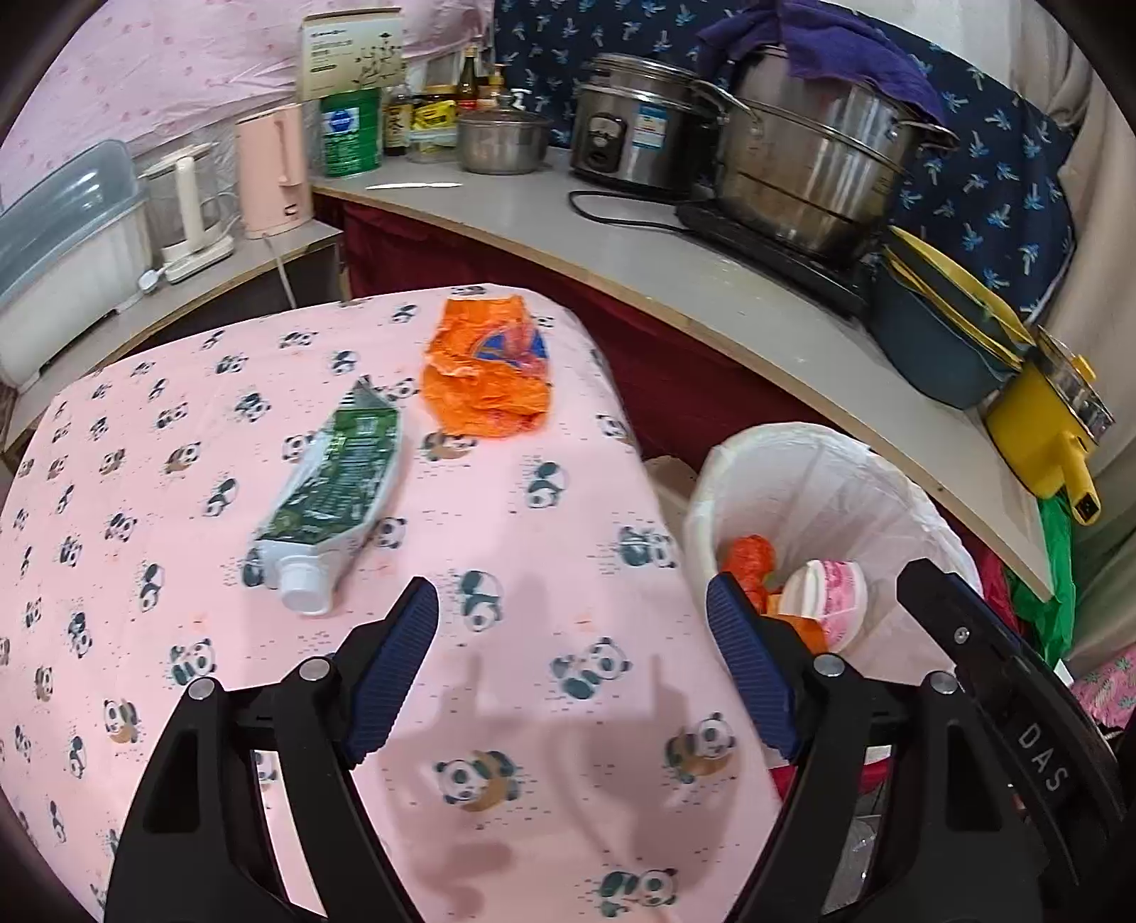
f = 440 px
Could you tell me the width of the crumpled orange bag, in centimeters? Return JSON.
Answer: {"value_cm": 9.2}
